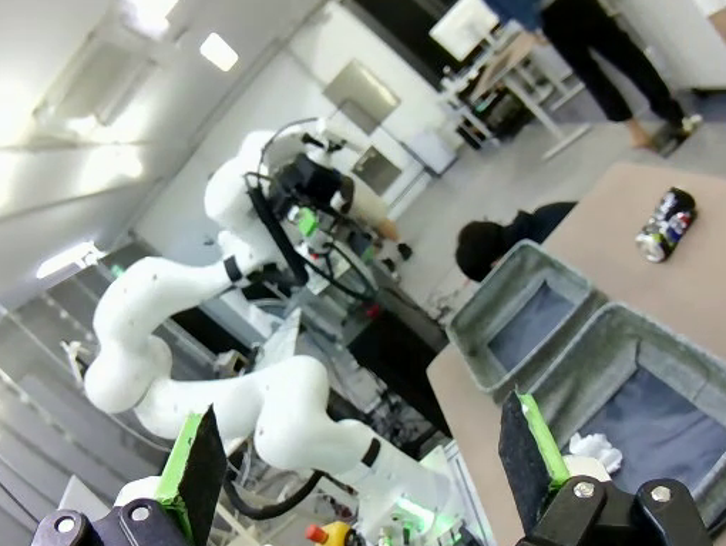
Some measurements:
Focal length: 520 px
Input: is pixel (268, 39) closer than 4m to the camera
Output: No
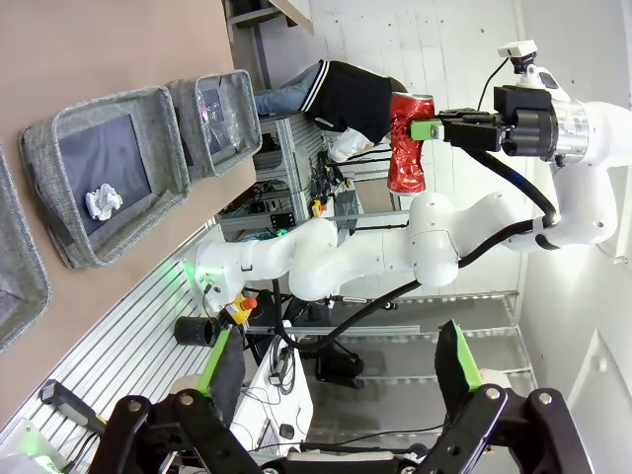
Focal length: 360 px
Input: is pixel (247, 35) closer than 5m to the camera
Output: Yes
